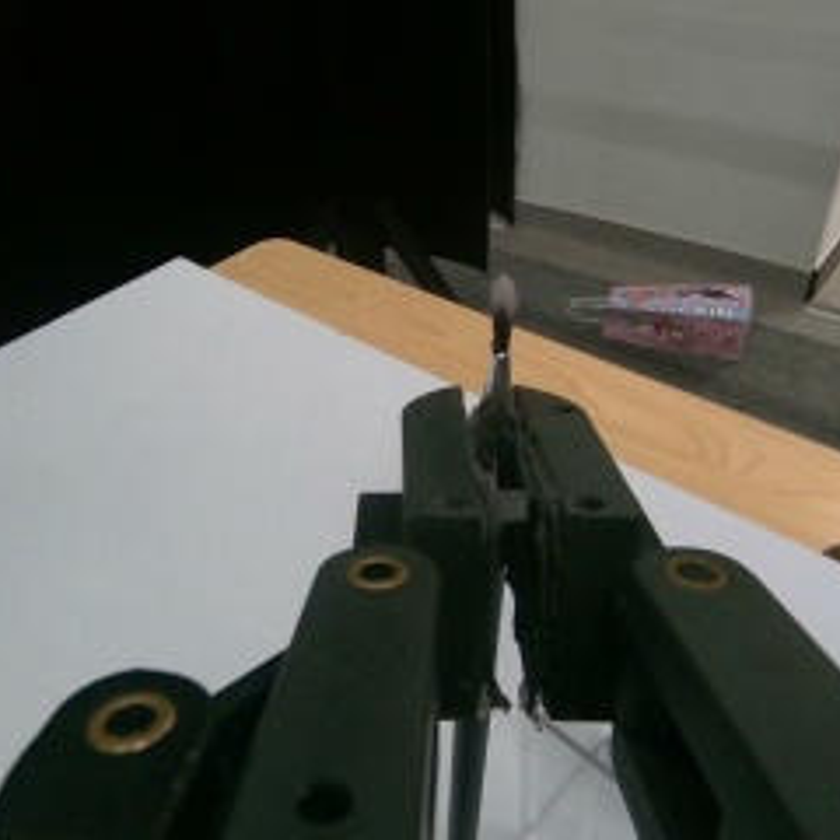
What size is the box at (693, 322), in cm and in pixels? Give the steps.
Actual size ≈ 27.0 cm
Edge pixels: (603, 322), (747, 322)
Size in pixels = 747 − 603 = 144 px
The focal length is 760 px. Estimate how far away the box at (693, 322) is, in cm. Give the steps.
Depth = focal length × actual size / size in pixels = 760 × 27.0 / 144 = 142.5 cm
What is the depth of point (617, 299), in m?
1.535
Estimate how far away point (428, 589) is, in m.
0.071
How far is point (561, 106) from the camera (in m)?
1.702
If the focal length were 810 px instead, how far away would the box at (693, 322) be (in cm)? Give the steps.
Depth = focal length × actual size / size in pixels = 810 × 27.0 / 144 = 151.9 cm
